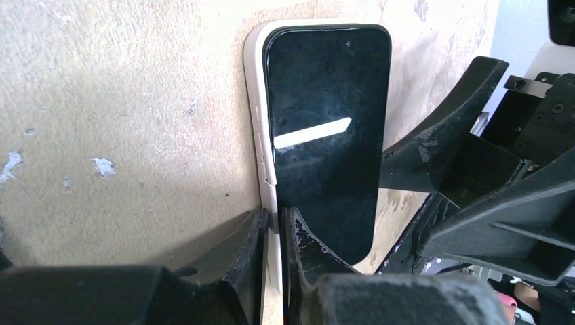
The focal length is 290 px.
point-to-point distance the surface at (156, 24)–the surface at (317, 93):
0.070 meters
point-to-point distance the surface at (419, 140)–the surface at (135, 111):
0.167 meters
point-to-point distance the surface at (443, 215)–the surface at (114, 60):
0.439 meters
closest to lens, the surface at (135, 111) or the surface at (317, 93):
the surface at (135, 111)
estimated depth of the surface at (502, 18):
0.505 meters
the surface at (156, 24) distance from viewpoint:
0.094 meters
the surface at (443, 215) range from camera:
0.417 meters
